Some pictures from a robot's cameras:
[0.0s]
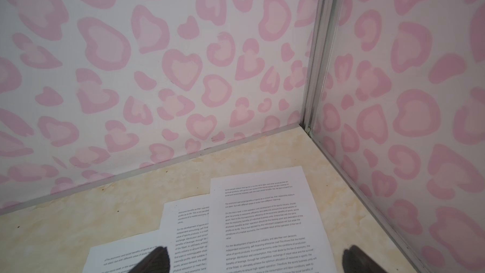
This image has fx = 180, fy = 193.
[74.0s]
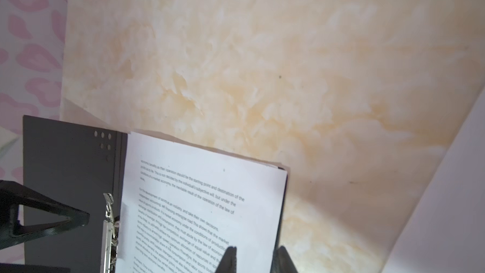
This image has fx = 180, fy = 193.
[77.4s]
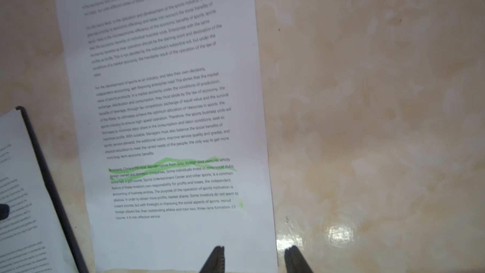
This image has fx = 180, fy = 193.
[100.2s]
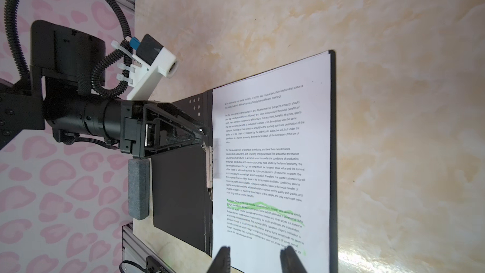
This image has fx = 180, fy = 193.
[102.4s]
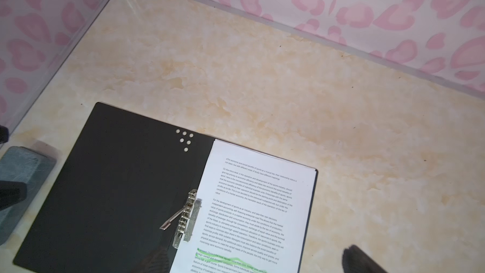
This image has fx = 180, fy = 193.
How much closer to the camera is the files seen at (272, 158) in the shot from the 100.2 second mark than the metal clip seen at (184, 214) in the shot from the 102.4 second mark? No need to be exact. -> 7 centimeters
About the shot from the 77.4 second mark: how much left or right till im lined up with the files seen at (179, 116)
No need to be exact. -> 7 centimeters to the left
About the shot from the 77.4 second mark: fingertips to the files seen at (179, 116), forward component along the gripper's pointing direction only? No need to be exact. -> 12 centimeters
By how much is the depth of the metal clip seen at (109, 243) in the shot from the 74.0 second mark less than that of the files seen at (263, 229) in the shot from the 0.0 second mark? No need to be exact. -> 11 centimeters
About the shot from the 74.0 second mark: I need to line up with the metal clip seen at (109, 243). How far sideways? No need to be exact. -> 18 centimeters to the left
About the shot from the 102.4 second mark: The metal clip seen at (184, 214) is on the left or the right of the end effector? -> Left
